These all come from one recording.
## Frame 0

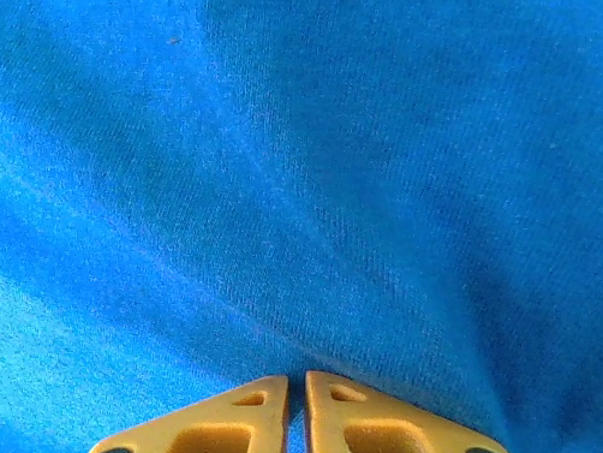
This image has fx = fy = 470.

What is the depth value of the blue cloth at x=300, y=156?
It's roughly 8.9 centimetres from the lens.
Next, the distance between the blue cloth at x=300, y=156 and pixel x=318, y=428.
~4.7 centimetres
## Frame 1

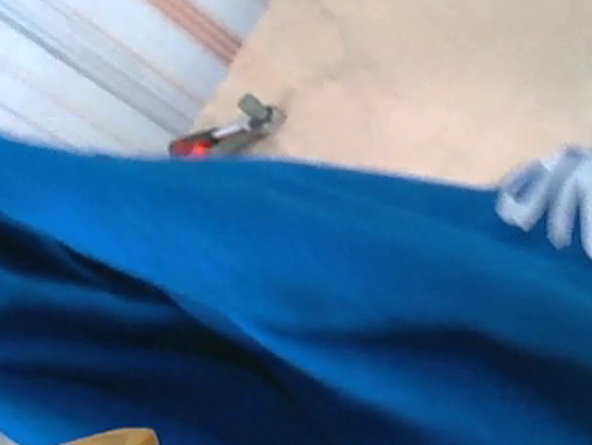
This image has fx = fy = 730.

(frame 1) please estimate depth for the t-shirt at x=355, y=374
I'd say 13.1 centimetres.
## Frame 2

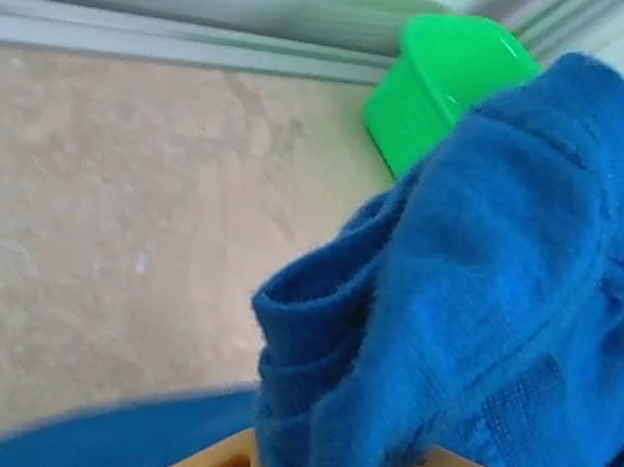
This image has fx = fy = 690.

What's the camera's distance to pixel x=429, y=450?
That's 8.1 centimetres.
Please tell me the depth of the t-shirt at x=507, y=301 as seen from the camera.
About 7.8 centimetres from the camera.
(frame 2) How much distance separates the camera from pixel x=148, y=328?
I'd say 40.8 centimetres.
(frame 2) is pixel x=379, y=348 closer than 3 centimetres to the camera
no
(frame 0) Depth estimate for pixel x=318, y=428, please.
It's 7.0 centimetres away.
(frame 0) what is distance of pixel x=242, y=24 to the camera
Maybe 8.5 centimetres.
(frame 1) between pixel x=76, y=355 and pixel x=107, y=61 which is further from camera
Pixel x=107, y=61 is farther.
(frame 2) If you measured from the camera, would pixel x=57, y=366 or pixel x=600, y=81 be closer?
That's pixel x=600, y=81.
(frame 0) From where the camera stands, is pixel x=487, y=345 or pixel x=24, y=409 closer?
The nearer one is pixel x=487, y=345.
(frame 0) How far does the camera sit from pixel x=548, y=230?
Depth: 8.6 centimetres.
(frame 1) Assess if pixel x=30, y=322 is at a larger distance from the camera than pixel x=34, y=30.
no
